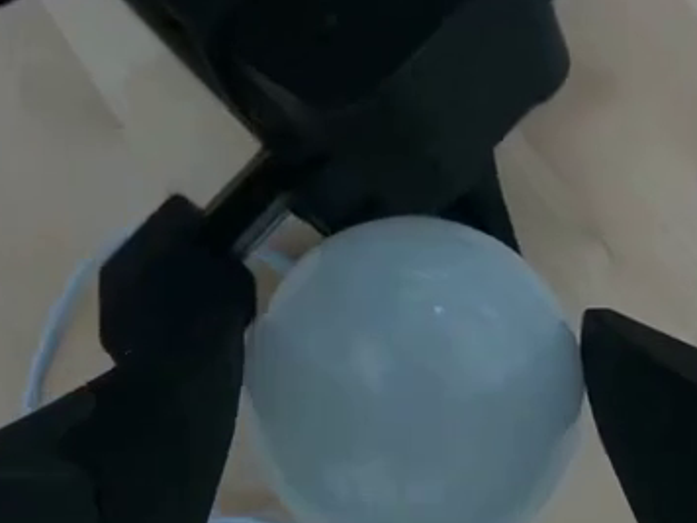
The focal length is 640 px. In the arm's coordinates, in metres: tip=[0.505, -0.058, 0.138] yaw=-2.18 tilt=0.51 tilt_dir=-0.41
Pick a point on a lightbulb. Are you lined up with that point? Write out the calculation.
Lightbulb: at (414, 369)
Where the gripper would land: (414, 323)
Offset right in the image: about 0.000 m
Offset up in the image: about -0.006 m
Image right, in the arm's axes = (cos(yaw), sin(yaw)) = (cos(-2.18), sin(-2.18)) = (-0.572, -0.820)
Image up, in the arm's axes = (-sin(yaw), cos(yaw)) = (0.820, -0.572)
Move = offset right * image right + offset up * image up = 0.000 * (-0.572, -0.820) + (-0.006) * (0.820, -0.572) = (-0.005, 0.003) m
Goal = tip + move = (0.505, -0.058) + (-0.005, 0.003) = (0.500, -0.055) m
Distance to move = sqrt((-0.005)^2 + 0.003^2) = 0.006 m
Lined up (within 0.02 m)? 0.006 < 0.02, so yes
